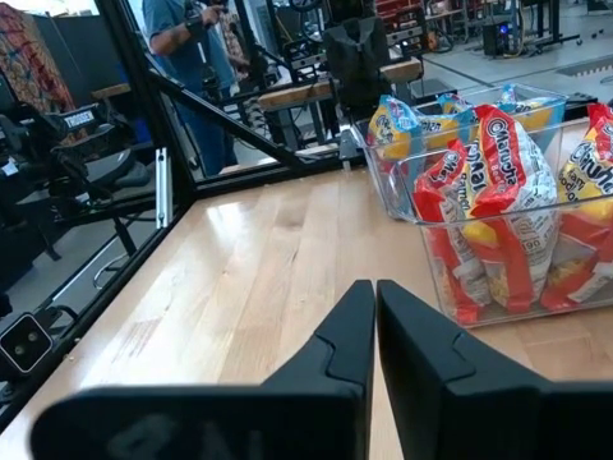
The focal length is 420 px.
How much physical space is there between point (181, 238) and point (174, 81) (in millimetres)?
351

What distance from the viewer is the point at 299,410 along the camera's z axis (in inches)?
1.39

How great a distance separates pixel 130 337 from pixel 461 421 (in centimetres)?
42.1

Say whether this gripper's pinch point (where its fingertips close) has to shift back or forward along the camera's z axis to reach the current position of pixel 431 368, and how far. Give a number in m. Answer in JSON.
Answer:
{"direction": "back", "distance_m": 0.047}

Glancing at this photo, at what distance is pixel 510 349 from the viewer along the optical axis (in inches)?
11.15

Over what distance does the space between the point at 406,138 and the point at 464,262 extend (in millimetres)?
214

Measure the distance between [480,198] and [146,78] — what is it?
0.687 metres

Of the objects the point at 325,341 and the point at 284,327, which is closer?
the point at 325,341

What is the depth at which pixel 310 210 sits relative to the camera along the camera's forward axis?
0.587 meters

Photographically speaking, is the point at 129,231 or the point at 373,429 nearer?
the point at 373,429

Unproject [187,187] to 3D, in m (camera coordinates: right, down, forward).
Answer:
(-0.229, -0.083, 0.821)

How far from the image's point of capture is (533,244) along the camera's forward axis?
27.9 cm

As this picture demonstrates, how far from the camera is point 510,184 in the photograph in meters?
0.287

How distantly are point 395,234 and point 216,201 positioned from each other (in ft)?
1.218

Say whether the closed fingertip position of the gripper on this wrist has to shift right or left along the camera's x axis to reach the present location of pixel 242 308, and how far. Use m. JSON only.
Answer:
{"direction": "left", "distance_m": 0.080}

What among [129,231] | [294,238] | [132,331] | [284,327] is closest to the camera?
[284,327]

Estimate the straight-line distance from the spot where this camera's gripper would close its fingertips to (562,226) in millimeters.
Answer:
231

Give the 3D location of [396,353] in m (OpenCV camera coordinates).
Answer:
(0.018, 0.024, 0.081)

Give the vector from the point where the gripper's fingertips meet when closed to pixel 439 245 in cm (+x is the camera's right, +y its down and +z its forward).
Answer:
(8.0, -0.7, 19.1)

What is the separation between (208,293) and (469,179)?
291 millimetres

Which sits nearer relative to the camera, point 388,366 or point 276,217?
point 388,366

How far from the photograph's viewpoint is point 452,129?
477 mm

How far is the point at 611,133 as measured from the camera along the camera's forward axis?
31.1 cm

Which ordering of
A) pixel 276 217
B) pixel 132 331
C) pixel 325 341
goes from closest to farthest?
pixel 325 341
pixel 132 331
pixel 276 217

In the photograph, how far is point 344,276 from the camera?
41.6cm

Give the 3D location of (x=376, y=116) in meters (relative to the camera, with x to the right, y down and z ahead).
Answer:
(0.090, -0.145, 0.531)

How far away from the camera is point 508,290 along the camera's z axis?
303mm
